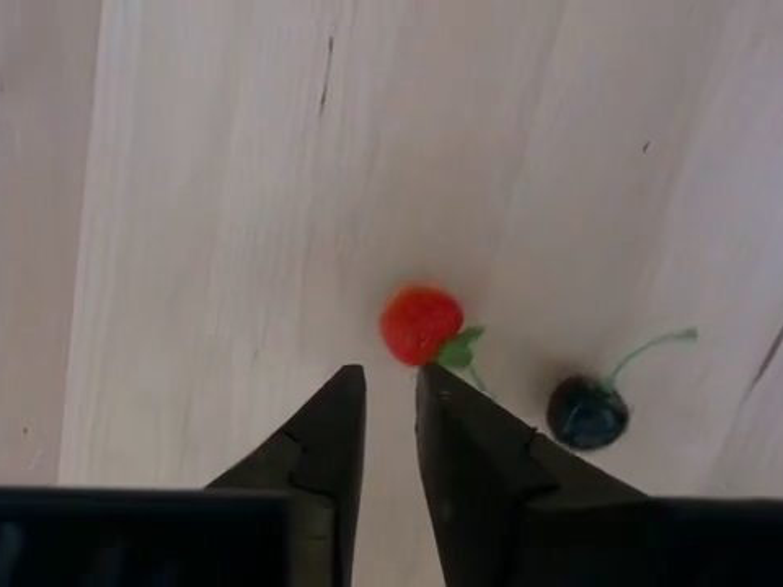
From the camera's perspective, is 'to the left of the red strawberry at <421, 326>' a wrong description of where the green stem at <654, 344> is?
Answer:
yes
If the picture were rotated 90 degrees clockwise, would the green stem at <654, 344> appear above or below the red strawberry at <421, 326>?
Answer:
below
